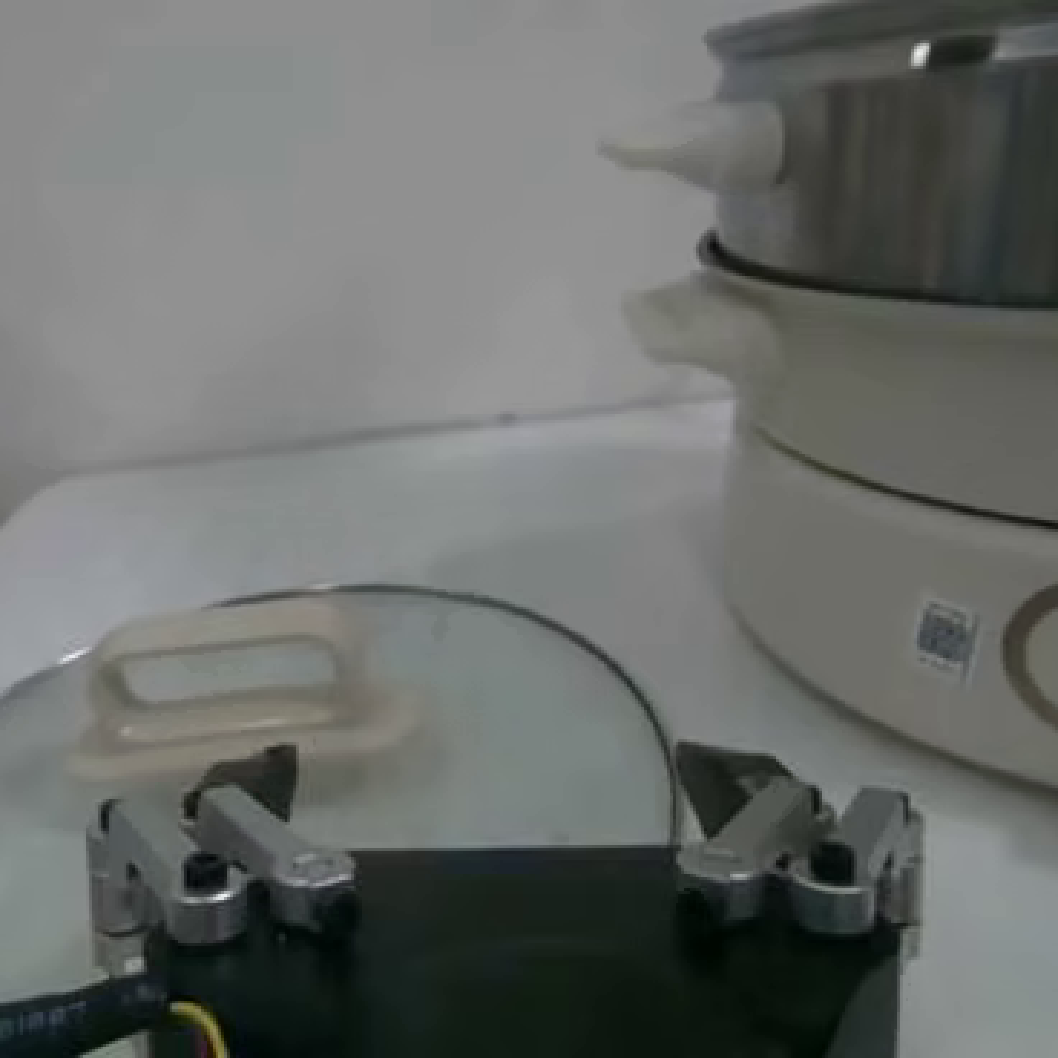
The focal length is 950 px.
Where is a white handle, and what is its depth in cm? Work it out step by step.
Location: (708, 142)
Edge pixels: (599, 146), (783, 146)
Apparent span = 783 − 599 = 184 px
True span ≈ 5.6 cm
Depth = focal length × true span ÷ apparent span = 950 × 5.6 ÷ 184 = 28.9 cm
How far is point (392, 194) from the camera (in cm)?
59.9
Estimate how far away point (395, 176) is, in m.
0.59
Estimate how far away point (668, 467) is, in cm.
55.3
